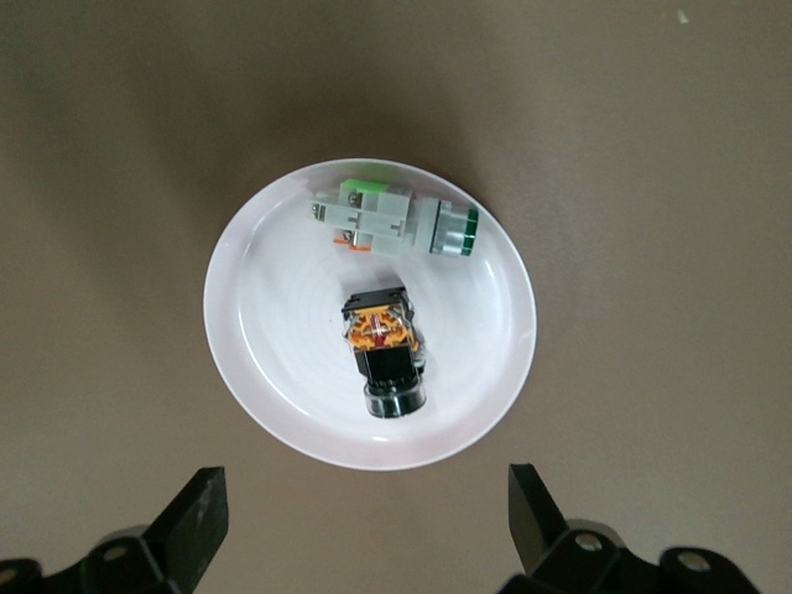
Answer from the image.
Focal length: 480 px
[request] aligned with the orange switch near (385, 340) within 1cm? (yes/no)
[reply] no
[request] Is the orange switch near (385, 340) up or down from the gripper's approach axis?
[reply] up
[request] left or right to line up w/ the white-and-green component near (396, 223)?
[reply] right
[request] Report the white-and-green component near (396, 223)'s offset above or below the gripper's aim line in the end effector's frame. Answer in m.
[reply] 0.087m up
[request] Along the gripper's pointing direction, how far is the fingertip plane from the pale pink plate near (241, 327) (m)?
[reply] about 0.126m
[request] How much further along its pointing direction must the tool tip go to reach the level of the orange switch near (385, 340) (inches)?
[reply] about 3.6in
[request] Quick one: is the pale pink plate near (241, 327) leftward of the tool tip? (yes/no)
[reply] yes
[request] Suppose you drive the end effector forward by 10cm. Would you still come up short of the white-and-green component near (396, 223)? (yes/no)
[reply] no
